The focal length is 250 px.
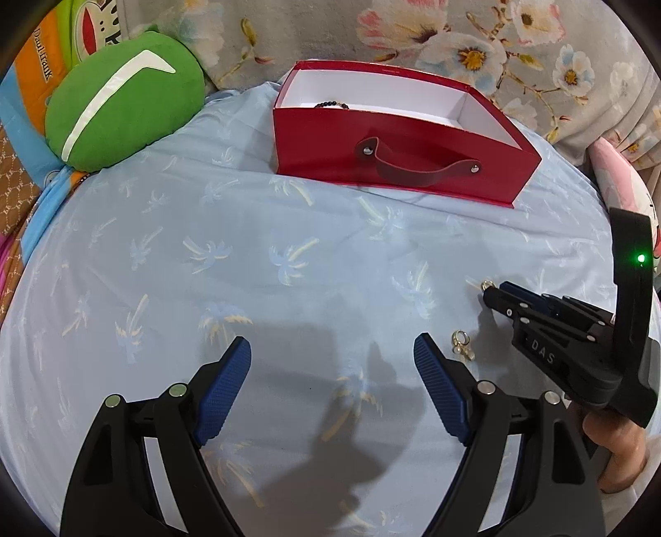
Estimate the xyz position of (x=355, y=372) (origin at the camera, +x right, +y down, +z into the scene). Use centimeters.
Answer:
(1.7, 6.9, 15.8)

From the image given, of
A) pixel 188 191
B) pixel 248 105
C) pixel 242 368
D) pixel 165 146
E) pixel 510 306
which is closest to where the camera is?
pixel 242 368

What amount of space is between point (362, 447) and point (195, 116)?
561mm

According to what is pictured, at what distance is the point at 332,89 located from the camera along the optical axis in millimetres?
377

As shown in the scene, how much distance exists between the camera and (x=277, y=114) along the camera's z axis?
209 mm

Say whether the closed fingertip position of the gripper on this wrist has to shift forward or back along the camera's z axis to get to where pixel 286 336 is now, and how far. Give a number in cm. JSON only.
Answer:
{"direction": "forward", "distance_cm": 4.0}

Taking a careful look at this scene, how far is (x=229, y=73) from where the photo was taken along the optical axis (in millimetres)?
403

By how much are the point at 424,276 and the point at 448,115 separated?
1.320 feet

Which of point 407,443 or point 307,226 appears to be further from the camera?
point 307,226

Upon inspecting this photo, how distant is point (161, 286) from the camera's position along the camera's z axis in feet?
0.60

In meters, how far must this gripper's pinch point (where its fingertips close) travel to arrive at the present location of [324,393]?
0.05

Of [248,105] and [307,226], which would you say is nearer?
[307,226]

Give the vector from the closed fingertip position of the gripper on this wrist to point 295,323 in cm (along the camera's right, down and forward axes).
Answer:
(-2.5, 0.5, 4.6)

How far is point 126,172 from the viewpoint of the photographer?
0.959 feet

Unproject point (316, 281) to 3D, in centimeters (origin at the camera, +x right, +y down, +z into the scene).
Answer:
(-1.1, 1.1, 19.9)

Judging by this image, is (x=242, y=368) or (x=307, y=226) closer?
(x=242, y=368)

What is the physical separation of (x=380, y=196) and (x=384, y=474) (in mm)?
241

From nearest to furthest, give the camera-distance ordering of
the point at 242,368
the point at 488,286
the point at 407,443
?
the point at 242,368 < the point at 407,443 < the point at 488,286

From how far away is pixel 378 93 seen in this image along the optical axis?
1.248ft

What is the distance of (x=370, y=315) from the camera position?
18.4cm

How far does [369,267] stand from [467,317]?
0.09 meters

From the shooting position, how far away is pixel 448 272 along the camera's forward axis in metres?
0.21

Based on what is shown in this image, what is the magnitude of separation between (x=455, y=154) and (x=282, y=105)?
0.20m

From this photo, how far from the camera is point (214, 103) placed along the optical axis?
0.41 m

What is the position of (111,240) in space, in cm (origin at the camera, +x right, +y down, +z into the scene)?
(-25.0, -3.2, 21.0)

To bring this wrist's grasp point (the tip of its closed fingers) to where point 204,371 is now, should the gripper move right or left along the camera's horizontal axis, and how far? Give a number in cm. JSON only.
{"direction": "left", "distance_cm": 4.7}

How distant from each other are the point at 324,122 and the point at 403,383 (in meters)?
0.23
